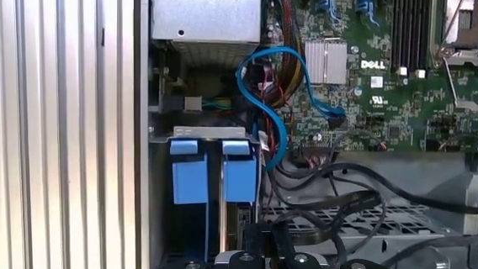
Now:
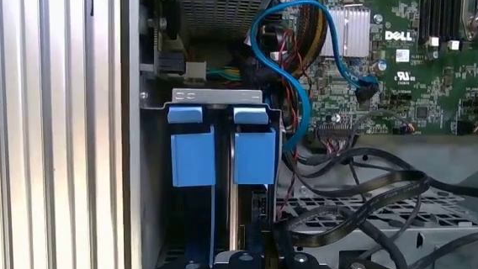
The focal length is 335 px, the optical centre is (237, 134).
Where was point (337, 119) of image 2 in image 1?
[319, 138]
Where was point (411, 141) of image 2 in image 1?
[385, 156]
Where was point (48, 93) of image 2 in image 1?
[64, 115]
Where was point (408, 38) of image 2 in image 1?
[382, 66]
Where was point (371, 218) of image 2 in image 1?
[345, 226]
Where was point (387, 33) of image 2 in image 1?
[363, 62]
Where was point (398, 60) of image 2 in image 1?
[373, 85]
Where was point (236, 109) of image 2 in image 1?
[224, 143]
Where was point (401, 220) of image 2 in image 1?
[370, 228]
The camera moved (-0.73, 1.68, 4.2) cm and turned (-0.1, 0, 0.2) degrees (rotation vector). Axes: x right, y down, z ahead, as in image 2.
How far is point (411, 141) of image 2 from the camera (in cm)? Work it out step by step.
Match in image 1: (385, 156)
Lens distortion: small
Corrected for the turn = (385, 156) rotated by (0.1, 0, -0.2) degrees = (385, 155)
Parallax in x = 385 − 411 = -26 px
Pixels from centre = 385 − 237 = 148 px
Depth = (focal length × move right − pixels from centre × move ahead) / parallax = (335 × (-0.73) − 148 × 4.2) / (-26) = (-244.55 − 621.6) / (-26) = -866.15 / (-26) = 33.3 cm
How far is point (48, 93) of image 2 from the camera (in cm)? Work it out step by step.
Match in image 1: (64, 115)
Lens distortion: small
Corrected for the turn = (64, 115) rotated by (0.1, 0, -0.2) degrees = (64, 115)
Parallax in y = 115 − 93 = 22 px
Pixels from centre = 115 − 134 = -19 px
Depth = (focal length × move down − pixels from centre × move ahead) / parallax = (335 × 1.68 − (-19) × 4.2) / 22 = (562.8 − (-79.8)) / 22 = 642.6 / 22 = 29.2 cm
